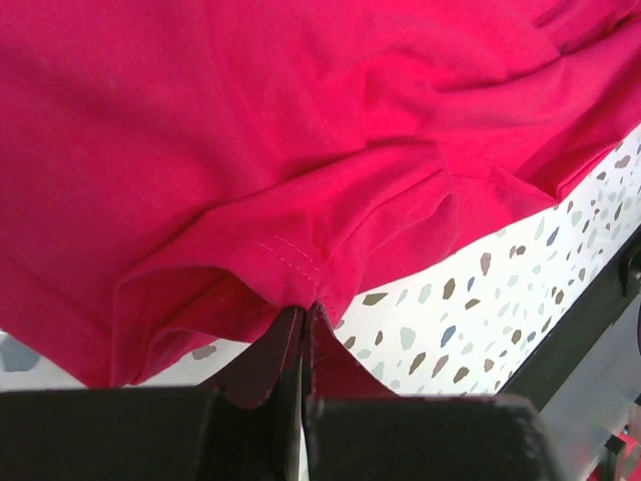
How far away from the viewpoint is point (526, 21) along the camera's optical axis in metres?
0.200

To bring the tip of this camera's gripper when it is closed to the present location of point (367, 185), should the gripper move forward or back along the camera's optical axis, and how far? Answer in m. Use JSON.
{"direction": "forward", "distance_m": 0.027}

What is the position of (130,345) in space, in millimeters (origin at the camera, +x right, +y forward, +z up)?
(-70, 137, -36)

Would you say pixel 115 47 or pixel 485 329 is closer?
pixel 115 47

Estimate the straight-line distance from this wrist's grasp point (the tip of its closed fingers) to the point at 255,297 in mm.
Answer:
20

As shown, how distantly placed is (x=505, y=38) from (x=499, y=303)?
0.201 m

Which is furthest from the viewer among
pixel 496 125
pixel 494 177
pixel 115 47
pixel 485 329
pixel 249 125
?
pixel 485 329

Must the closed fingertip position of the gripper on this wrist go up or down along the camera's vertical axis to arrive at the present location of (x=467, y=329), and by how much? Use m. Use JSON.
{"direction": "down", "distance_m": 0.042}

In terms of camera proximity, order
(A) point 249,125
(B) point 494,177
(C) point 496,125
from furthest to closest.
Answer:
(B) point 494,177, (C) point 496,125, (A) point 249,125

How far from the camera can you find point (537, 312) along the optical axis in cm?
36.7

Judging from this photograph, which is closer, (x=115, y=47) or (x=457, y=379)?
(x=115, y=47)

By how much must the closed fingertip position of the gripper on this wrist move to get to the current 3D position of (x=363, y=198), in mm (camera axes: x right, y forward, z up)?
(24, 24, 44)

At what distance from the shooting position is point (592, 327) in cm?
46.5

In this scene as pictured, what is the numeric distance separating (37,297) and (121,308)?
0.025 m

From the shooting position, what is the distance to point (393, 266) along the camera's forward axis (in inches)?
8.16

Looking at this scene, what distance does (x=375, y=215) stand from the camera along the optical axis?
0.589 ft

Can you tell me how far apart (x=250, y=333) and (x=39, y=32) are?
11.3 centimetres

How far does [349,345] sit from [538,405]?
338 millimetres

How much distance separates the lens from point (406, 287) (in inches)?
9.43

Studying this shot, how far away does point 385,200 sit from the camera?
18.1 centimetres

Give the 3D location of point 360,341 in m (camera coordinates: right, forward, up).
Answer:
(0.020, 0.233, -0.058)

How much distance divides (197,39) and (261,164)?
4.7 centimetres

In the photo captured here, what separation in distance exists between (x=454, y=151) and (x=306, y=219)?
10.1 cm

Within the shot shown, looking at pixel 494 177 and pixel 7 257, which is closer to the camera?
pixel 7 257

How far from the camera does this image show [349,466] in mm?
30

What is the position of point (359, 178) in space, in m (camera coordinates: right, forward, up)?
(0.014, 0.175, 0.029)

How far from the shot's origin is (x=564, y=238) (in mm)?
346
